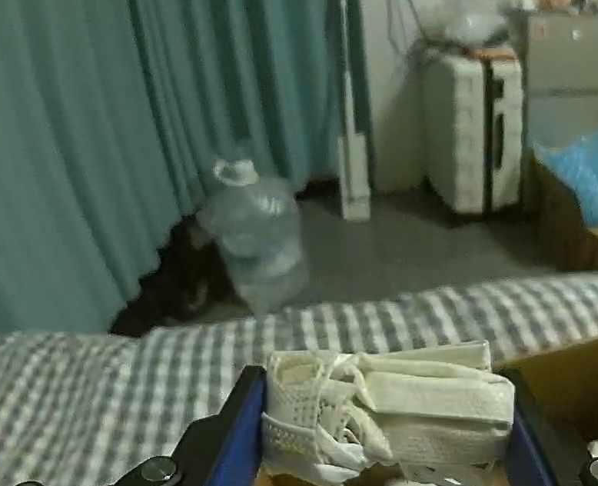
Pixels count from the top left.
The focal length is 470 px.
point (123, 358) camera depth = 36.1 cm
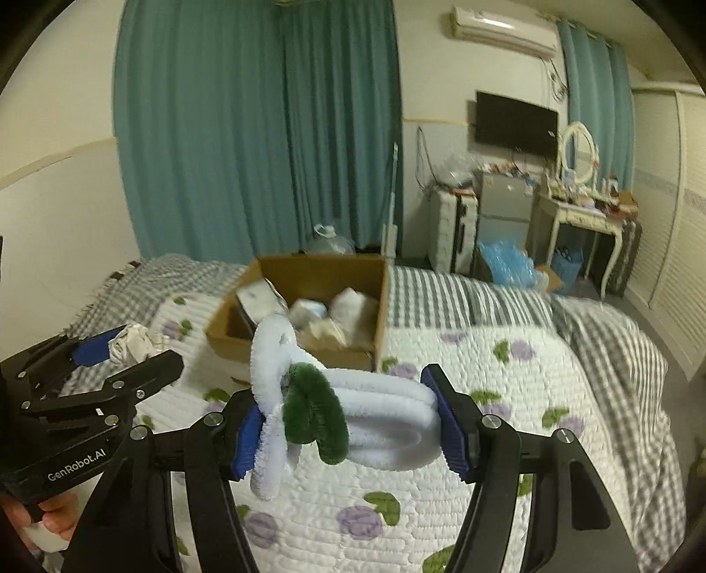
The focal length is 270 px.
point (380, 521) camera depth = 20.1 cm
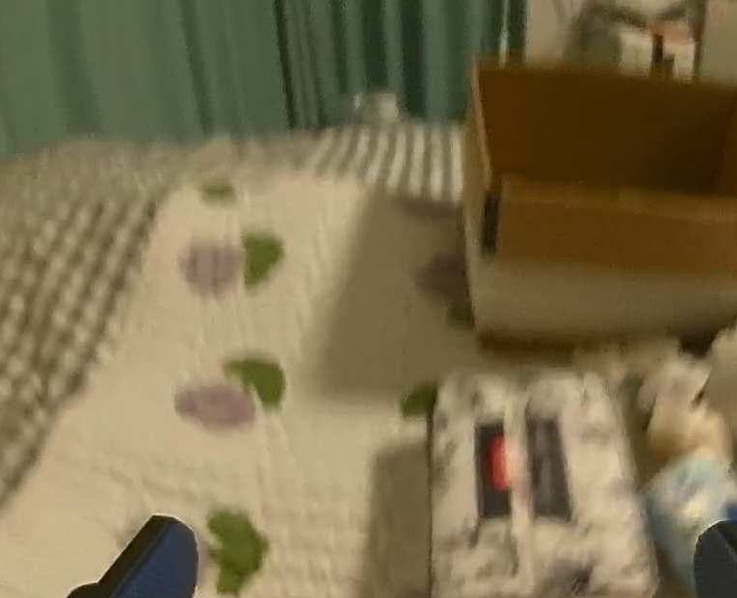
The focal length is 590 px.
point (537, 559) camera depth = 18.7 cm
